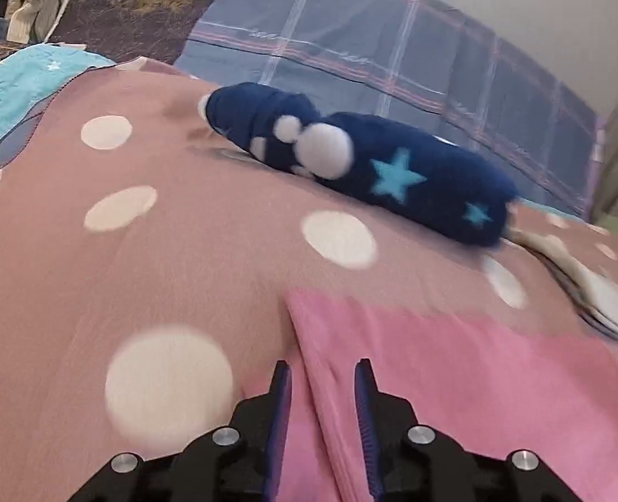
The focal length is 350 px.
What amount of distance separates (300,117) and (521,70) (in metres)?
1.027

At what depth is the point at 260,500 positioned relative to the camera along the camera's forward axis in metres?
0.059

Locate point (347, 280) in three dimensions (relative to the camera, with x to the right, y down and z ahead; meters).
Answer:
(0.029, 0.022, 0.261)

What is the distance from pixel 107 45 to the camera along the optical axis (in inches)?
27.33

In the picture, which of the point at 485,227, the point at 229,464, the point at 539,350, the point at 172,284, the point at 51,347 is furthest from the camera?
the point at 485,227

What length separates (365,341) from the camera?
0.707 ft

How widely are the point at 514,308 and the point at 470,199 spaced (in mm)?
121

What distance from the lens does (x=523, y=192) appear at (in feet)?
3.102

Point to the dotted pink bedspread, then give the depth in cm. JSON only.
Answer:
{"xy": [49, 256], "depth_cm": 20.3}

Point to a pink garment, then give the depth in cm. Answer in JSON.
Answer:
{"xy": [475, 385], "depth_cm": 21.0}

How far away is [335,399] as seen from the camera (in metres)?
0.167

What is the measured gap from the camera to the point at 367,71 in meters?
0.828

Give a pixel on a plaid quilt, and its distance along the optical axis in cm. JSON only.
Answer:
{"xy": [385, 43], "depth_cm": 82.3}

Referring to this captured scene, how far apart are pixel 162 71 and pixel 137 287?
0.472 m

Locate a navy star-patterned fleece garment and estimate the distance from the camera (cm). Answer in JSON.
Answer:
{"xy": [363, 161], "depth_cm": 33.6}

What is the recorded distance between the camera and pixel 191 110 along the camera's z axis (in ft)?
1.561

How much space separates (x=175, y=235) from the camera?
24.9 cm

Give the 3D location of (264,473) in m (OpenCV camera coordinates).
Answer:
(-0.011, 0.050, 0.066)

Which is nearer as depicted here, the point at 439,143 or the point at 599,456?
the point at 599,456

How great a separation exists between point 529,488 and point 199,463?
73 millimetres

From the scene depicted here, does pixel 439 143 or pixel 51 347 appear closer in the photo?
pixel 51 347
